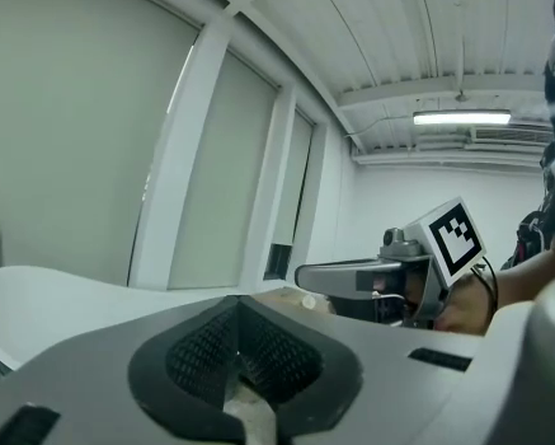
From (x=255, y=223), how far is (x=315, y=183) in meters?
1.093

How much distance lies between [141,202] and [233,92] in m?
1.217

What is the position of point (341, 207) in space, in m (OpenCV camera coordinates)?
(1.015, -0.220, 3.074)

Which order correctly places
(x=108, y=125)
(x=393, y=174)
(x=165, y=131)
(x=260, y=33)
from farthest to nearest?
1. (x=393, y=174)
2. (x=260, y=33)
3. (x=165, y=131)
4. (x=108, y=125)

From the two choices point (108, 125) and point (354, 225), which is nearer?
point (108, 125)

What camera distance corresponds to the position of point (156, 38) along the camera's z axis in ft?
2.636

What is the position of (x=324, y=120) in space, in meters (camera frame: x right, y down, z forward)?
(0.690, -1.375, 2.436)

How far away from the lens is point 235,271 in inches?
69.62

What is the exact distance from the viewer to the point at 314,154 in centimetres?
252.3

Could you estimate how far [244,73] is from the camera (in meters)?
1.472

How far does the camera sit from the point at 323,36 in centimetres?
138.6

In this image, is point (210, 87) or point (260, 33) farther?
point (260, 33)

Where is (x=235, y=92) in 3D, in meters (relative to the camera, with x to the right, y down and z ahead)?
(-0.332, -1.154, 1.436)

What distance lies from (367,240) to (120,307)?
11.447 ft

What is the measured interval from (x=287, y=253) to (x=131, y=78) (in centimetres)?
243.7

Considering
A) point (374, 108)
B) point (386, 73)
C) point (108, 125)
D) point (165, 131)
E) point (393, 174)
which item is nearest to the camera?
point (108, 125)

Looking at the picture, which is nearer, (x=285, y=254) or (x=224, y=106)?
(x=224, y=106)

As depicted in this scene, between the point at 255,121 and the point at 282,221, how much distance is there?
1.162 m

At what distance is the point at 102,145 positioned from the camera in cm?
74.9

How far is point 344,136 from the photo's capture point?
2.924 m

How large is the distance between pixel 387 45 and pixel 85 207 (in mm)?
2842

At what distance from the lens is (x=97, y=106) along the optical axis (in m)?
0.663

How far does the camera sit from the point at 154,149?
1.009 metres
